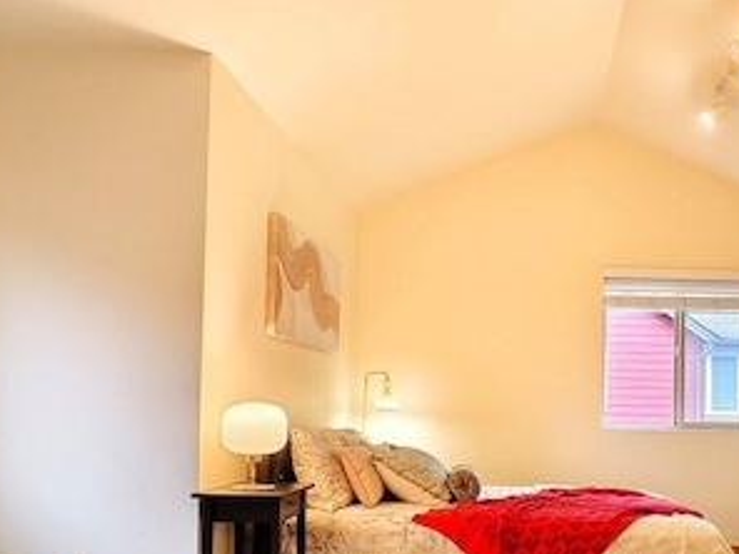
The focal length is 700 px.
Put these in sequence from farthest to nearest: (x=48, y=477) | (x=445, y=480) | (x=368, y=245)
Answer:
1. (x=368, y=245)
2. (x=445, y=480)
3. (x=48, y=477)

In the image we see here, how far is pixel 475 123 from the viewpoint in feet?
15.7

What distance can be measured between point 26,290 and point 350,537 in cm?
167

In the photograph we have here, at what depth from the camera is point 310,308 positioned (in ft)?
13.8

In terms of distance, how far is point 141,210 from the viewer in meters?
3.21

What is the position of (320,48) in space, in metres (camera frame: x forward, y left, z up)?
(3.44, 0.16, 0.98)

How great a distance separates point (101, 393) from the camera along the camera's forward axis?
3100 mm

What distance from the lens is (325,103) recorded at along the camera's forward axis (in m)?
3.93

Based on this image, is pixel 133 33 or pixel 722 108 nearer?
pixel 133 33

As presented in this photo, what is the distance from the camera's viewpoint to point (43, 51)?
11.2 feet

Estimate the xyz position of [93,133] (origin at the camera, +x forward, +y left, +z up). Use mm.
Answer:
(3299, 1049, 539)

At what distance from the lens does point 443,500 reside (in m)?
3.61

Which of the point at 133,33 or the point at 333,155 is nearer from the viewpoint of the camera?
the point at 133,33

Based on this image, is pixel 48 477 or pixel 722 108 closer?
pixel 48 477

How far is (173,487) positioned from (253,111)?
179 cm

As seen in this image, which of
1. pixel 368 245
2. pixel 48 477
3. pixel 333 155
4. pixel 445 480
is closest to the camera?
pixel 48 477

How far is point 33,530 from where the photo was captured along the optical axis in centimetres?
307

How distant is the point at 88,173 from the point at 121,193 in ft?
0.50

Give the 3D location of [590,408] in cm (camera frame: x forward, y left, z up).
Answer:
(496, -164, -96)

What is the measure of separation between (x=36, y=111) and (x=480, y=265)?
295 cm

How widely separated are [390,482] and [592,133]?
10.5 ft

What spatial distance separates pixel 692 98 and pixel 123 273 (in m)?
3.38

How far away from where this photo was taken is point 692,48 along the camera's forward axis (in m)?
3.79
